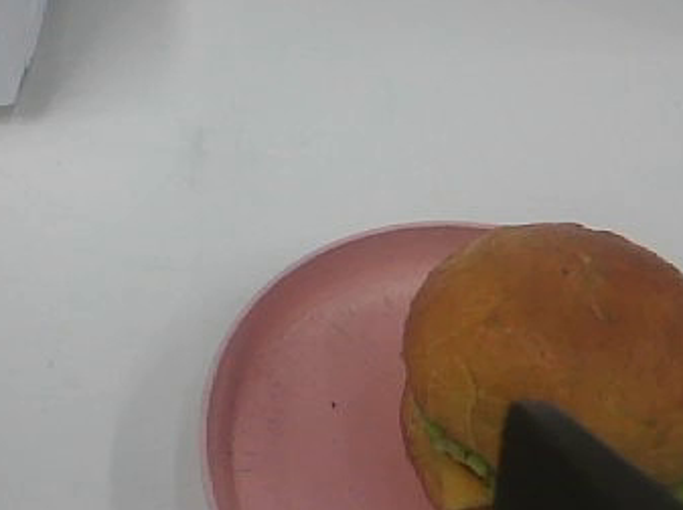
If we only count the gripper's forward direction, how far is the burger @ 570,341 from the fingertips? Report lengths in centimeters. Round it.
15 centimeters.

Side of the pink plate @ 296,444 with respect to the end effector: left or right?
Right.

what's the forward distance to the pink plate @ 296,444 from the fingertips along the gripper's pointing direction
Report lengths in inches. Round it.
9 inches.

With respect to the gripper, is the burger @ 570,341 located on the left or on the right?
Right.

